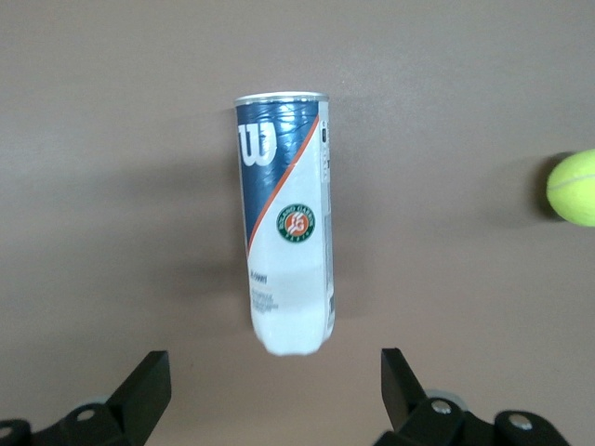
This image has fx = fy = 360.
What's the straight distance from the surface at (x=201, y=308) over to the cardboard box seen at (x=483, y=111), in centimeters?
This image doesn't seem to have a cardboard box in it.
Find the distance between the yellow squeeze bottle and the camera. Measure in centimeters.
I can't answer that: there isn't a yellow squeeze bottle in the photo.
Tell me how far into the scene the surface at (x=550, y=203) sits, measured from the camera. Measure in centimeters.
Approximately 31.7 centimetres.
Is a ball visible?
Yes.
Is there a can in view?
Yes.
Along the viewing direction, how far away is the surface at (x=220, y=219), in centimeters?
Approximately 34.0 centimetres.
